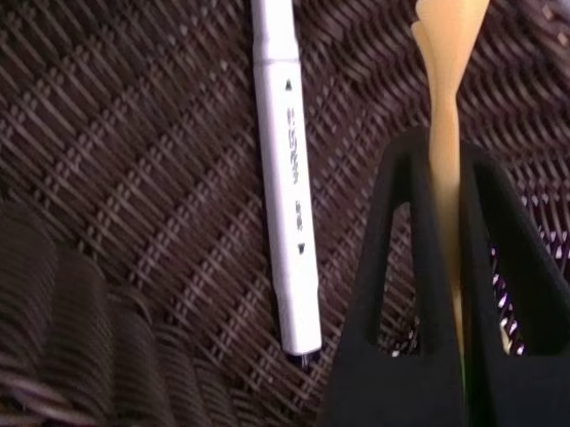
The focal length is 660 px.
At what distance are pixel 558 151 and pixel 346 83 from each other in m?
0.097

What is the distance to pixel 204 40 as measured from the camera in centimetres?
26.2

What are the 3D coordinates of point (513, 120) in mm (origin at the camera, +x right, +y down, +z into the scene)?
(92, -37, 255)

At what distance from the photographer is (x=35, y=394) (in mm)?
148

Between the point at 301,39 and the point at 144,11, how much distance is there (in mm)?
66

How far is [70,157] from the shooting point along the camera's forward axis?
23.8 centimetres

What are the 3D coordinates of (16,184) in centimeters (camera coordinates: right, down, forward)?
(-8.5, -1.0, 22.8)

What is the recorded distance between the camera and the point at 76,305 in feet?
0.650

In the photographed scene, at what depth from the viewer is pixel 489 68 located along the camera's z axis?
0.244 m

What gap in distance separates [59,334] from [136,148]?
9.0 centimetres

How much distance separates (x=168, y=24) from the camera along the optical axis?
0.835ft

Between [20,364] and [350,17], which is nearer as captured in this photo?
[20,364]

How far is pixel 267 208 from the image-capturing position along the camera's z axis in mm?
264

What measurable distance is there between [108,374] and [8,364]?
0.037 metres

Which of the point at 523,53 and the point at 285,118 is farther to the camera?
the point at 285,118

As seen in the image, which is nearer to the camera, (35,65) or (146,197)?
(35,65)

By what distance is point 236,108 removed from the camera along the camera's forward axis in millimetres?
270
